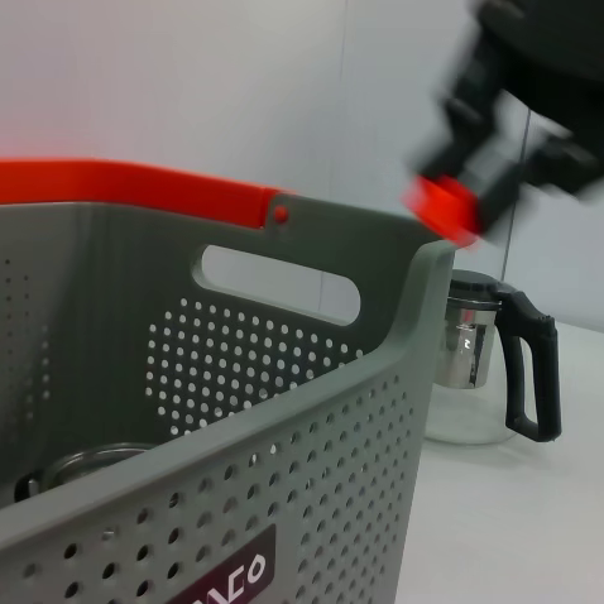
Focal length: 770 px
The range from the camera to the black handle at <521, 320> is 55.1 cm.
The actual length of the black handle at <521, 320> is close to 10.9 cm.
